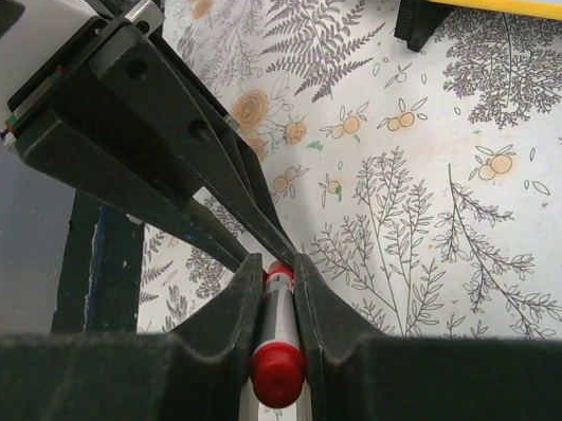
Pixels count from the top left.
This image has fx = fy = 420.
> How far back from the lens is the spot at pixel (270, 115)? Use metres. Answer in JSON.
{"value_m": 0.312}
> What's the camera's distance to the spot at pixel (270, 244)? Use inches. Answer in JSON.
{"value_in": 7.4}
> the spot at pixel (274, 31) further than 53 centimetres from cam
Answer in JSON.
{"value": false}
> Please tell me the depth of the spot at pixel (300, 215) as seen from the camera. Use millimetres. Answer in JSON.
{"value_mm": 264}
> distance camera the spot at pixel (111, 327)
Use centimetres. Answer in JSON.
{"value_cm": 33.9}
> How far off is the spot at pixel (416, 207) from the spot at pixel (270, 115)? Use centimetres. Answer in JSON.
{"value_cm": 14.0}
